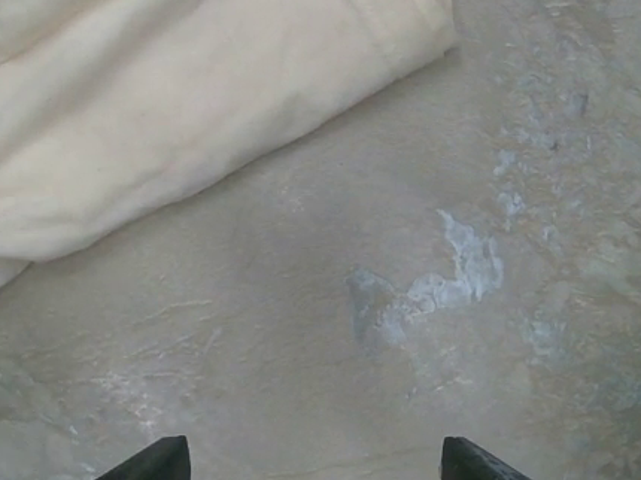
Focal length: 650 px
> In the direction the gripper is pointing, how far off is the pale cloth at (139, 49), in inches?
4.6 in
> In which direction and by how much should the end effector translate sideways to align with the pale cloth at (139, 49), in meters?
0.055 m to the left
